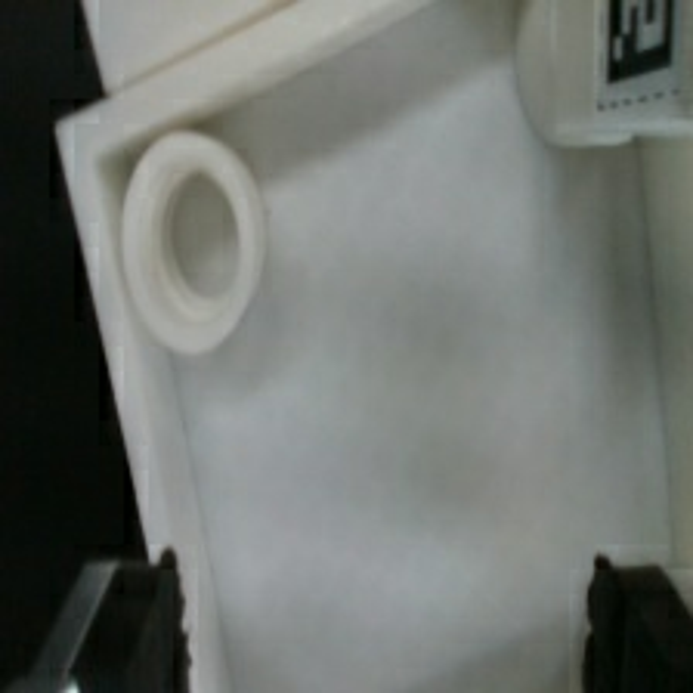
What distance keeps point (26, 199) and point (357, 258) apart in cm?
10.0

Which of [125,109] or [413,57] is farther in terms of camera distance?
[413,57]

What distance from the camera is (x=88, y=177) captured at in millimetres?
123

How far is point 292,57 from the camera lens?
0.416ft

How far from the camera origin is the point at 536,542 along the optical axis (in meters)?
0.17

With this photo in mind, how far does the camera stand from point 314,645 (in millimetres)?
165

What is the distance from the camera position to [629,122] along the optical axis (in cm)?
10.0

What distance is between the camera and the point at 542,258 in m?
0.16

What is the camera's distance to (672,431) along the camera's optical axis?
16.0cm

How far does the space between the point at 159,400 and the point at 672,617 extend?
12.5 cm

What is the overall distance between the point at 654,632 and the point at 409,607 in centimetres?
10.2

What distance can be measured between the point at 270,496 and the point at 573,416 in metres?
0.10

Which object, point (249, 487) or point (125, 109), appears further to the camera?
point (249, 487)

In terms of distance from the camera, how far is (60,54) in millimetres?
143

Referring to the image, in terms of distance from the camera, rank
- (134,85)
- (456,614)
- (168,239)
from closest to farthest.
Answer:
(134,85) < (168,239) < (456,614)

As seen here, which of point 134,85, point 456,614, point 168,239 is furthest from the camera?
point 456,614

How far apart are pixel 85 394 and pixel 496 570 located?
0.450 feet

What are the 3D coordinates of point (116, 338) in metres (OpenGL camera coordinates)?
(-0.062, 0.000, -0.129)

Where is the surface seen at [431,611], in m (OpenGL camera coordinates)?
(0.027, -0.052, -0.166)

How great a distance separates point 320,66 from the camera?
14.6 centimetres

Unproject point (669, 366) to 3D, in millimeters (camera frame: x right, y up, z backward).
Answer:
(101, -5, -155)

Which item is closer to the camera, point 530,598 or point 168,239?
point 168,239

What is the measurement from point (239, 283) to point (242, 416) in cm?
3.6
